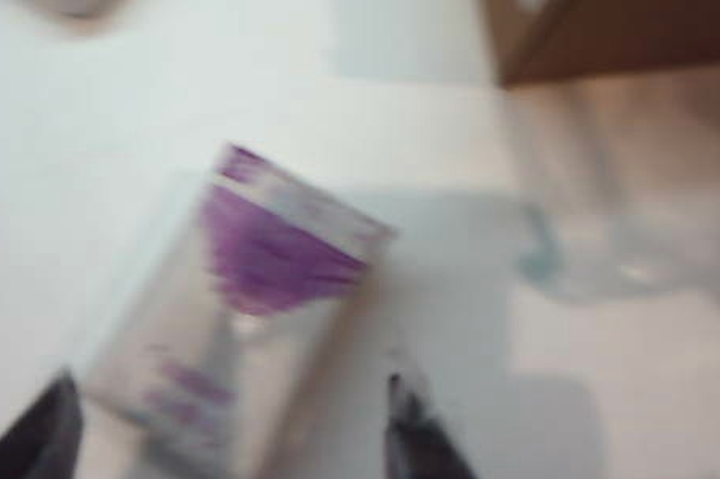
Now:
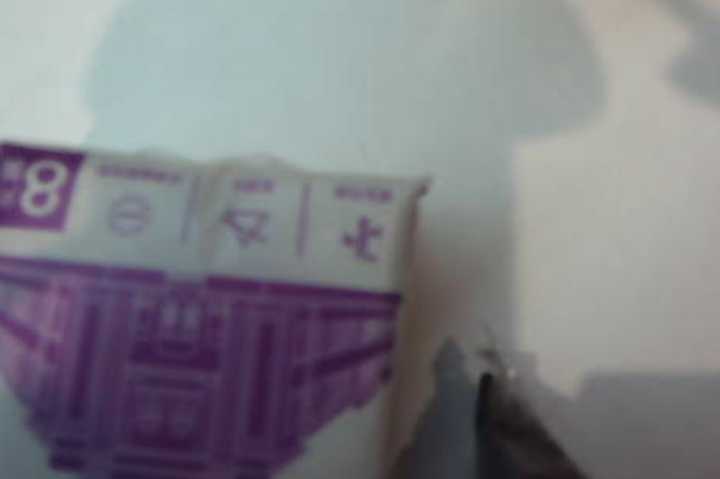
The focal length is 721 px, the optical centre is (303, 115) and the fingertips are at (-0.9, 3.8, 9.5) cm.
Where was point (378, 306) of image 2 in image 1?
[349, 262]
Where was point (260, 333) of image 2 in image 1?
[297, 252]
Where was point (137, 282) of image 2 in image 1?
[270, 217]
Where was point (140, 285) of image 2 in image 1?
[271, 219]
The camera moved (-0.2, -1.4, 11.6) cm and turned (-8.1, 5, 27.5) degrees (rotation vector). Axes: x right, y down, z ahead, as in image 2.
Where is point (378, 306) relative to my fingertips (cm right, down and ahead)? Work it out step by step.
Match in image 1: (349, 262)
Lens distortion: small
Corrected for the turn = (349, 262) rotated by (8.1, -5, -27.5) degrees = (326, 139)
Shift in y = 139 - 306 = -167 px
Pixels from centre = 139 - 115 = 24 px
Depth = (focal length × move down - pixels from centre × move ahead) / shift = (721 × (-1.4) - 24 × 11.6) / (-167) = (-1009.4 - 278.4) / (-167) = -1287.8 / (-167) = 7.7 cm
Right of the camera = (x - centre x) × depth / focal length = (378 - 303) × 7.7 / 721 = 0.8 cm
Down from the camera = (y - centre y) × depth / focal length = (306 - 115) × 7.7 / 721 = 2.0 cm
Offset = (right, down, depth) - fingertips = (0.8, 2.0, 7.7) - (-0.9, 3.8, 9.5) = (1.7, -1.8, -1.8) cm
Between the fingers? no
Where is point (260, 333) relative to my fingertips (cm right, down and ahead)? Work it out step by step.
Match in image 1: (297, 252)
Lens distortion: small
Corrected for the turn = (297, 252) rotated by (8.1, -5, -27.5) degrees = (276, 155)
Shift in y = 155 - 333 = -178 px
Pixels from centre = 155 - 115 = 40 px
Depth = (focal length × move down - pixels from centre × move ahead) / shift = (721 × (-1.4) - 40 × 11.6) / (-178) = (-1009.4 - 464) / (-178) = -1473.4 / (-178) = 8.3 cm
Right of the camera = (x - centre x) × depth / focal length = (260 - 303) × 8.3 / 721 = -0.5 cm
Down from the camera = (y - centre y) × depth / focal length = (333 - 115) × 8.3 / 721 = 2.5 cm
Offset = (right, down, depth) - fingertips = (-0.5, 2.5, 8.3) - (-0.9, 3.8, 9.5) = (0.4, -1.3, -1.2) cm
Between the fingers? maybe
